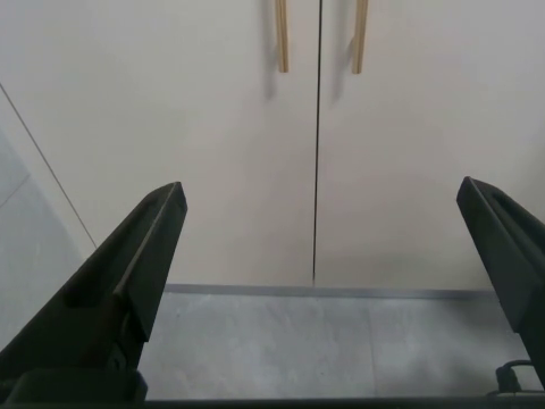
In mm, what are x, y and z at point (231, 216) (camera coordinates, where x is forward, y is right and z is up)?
(569, -62, -18)

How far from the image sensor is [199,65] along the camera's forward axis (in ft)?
1.348

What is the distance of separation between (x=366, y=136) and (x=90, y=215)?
1.423 ft

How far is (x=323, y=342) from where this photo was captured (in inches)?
28.28

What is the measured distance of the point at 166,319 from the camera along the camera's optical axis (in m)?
0.777

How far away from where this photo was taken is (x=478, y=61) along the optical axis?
1.254 feet

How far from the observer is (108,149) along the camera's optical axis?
1.644 ft

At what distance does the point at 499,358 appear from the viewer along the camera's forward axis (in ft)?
2.222

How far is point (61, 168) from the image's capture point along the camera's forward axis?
0.534 metres

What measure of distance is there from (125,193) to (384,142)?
37.1 cm

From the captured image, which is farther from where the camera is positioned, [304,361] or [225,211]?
[304,361]

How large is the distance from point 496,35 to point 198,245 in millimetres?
497

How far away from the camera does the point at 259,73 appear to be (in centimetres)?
41.2

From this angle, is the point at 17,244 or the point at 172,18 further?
the point at 17,244

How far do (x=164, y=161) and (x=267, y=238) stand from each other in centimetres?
19.6

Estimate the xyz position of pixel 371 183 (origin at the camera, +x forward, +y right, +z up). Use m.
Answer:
(0.505, 0.137, 0.029)

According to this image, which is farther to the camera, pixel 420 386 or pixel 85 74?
pixel 420 386
